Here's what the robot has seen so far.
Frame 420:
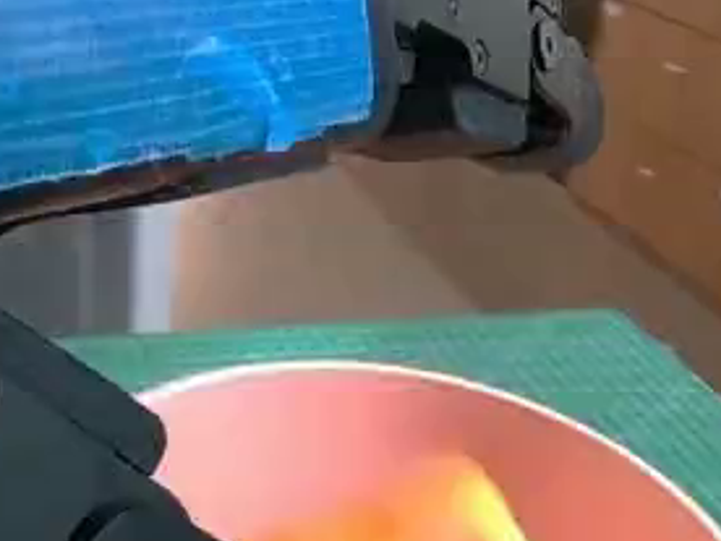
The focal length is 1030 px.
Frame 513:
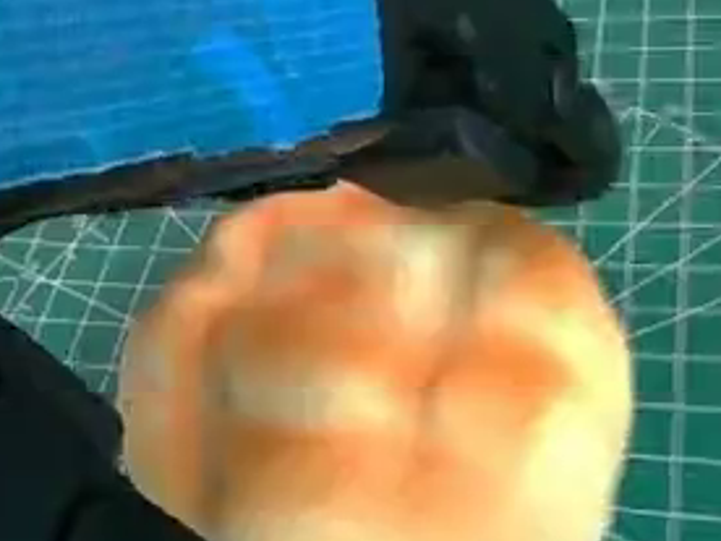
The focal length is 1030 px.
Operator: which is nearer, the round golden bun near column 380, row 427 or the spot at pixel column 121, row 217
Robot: The nearer one is the round golden bun near column 380, row 427.
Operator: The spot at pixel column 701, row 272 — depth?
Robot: Depth: 18.3 centimetres.
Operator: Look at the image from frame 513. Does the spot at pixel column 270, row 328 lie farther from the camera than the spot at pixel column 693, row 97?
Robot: no
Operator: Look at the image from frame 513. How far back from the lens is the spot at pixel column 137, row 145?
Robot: Looks like 6.7 centimetres.
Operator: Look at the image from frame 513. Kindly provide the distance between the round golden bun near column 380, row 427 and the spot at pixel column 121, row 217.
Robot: Around 10.9 centimetres.
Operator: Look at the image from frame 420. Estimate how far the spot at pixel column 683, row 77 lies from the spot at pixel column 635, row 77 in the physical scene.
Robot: About 15.2 centimetres.
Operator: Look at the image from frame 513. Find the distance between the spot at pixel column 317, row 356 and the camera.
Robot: Maybe 13.6 centimetres.
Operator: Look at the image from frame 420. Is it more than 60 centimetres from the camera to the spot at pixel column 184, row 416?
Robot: no
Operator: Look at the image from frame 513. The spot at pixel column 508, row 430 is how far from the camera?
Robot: I'd estimate 12.9 centimetres.
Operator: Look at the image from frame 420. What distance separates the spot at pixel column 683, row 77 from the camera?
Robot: 217.7 centimetres from the camera.
